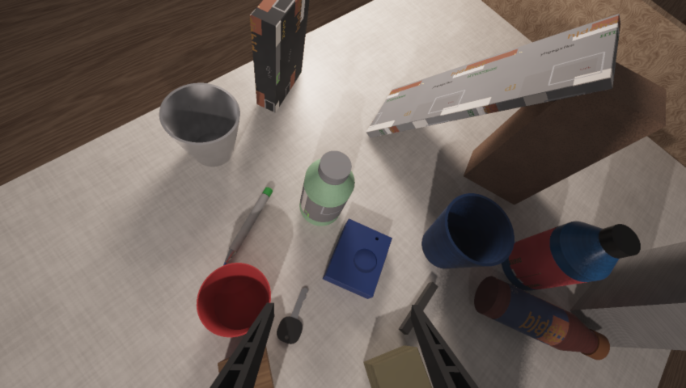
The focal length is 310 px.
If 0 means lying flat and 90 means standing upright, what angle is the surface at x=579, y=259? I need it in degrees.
56

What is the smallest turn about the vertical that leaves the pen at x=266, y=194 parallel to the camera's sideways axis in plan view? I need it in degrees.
67

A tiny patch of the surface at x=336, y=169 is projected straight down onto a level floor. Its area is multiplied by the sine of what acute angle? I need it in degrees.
90

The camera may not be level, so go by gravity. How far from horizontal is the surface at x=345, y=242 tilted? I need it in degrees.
0

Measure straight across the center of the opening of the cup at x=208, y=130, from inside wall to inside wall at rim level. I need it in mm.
71

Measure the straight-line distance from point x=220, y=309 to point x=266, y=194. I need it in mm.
131

